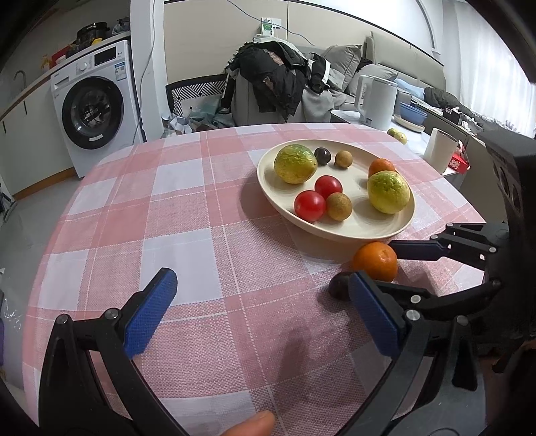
The green-yellow fruit seen at (294, 164) — how wide is it in reality (metres)? Digits only.
0.048
Which is farther away in this picture, the small dark purple fruit seen at (337, 288) or the green-yellow fruit seen at (294, 164)?
green-yellow fruit
Tell me how far into the scene the cream plate seen at (365, 224) sits, measured from the camera. I need it in metres. Digits only.
0.209
